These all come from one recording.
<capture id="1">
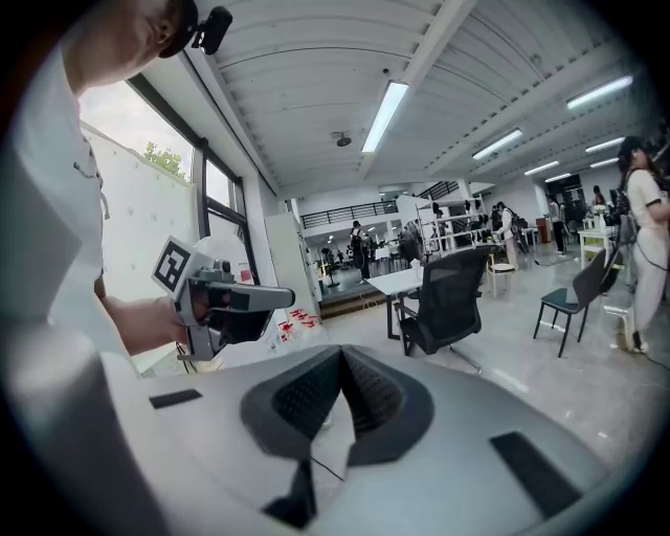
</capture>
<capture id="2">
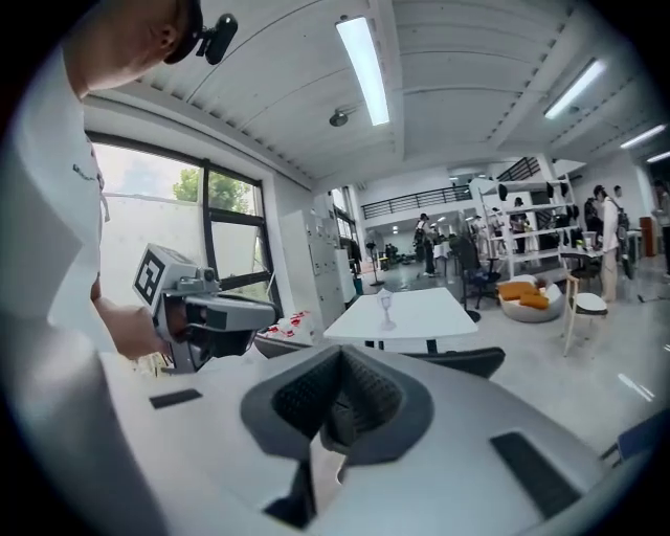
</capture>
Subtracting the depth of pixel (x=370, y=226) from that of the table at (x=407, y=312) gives -324cm.
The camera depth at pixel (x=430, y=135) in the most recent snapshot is 197cm.
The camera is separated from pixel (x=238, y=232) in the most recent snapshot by 187cm.
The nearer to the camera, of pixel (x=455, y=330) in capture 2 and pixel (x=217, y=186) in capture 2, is pixel (x=455, y=330) in capture 2.
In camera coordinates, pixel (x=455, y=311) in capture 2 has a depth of 68cm.
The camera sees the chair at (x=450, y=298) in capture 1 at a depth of 83cm.
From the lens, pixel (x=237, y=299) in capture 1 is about 17cm away.
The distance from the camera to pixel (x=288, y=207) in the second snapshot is 241cm.
